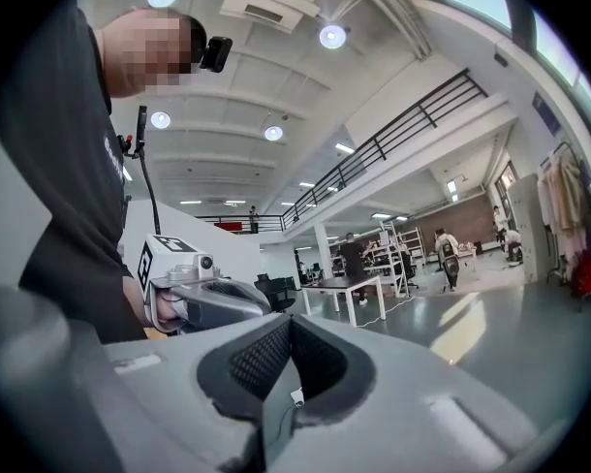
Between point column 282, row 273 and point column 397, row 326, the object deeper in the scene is point column 282, row 273.
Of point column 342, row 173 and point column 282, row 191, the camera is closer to point column 342, row 173.
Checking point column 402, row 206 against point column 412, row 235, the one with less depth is point column 402, row 206.
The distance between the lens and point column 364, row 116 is 2.99 m.
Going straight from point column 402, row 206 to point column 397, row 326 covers 5.05 m.
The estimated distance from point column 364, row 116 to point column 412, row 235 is 5.44 m.
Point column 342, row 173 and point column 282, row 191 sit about 3.52 m from each other.
